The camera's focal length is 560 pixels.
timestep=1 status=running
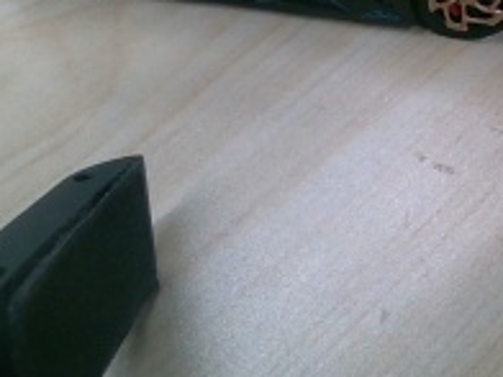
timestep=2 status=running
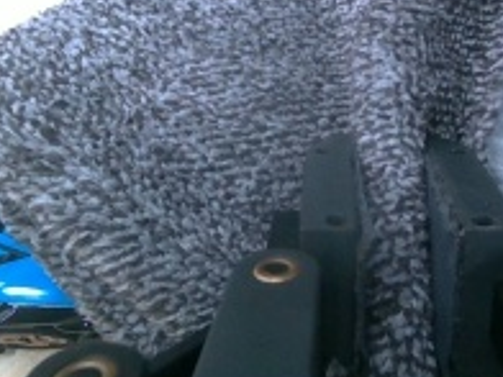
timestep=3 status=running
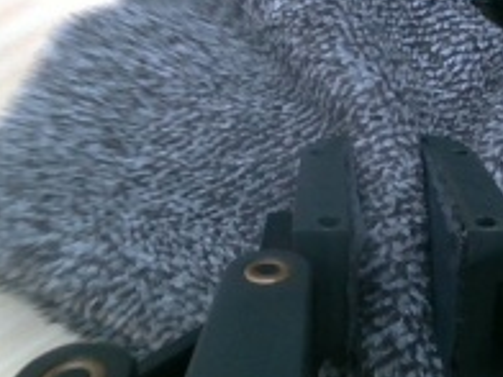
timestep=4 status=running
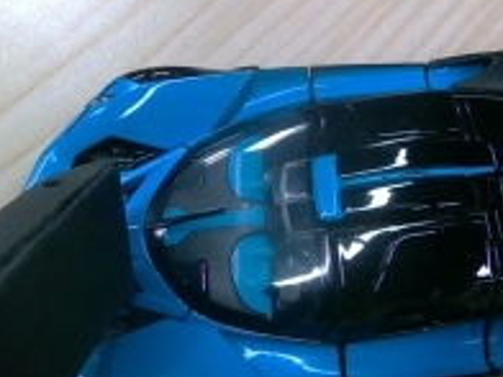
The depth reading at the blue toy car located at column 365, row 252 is nine centimetres.
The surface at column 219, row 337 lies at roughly nine centimetres from the camera.
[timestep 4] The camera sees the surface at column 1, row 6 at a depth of sixteen centimetres.
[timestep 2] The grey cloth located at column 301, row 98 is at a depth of eleven centimetres.
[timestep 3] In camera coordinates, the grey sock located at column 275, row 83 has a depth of ten centimetres.
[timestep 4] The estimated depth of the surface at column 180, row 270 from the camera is nine centimetres.
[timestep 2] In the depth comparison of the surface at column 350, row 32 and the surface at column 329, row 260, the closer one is the surface at column 329, row 260.
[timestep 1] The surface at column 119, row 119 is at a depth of twelve centimetres.
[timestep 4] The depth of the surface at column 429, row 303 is nine centimetres.
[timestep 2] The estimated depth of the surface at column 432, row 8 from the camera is ten centimetres.
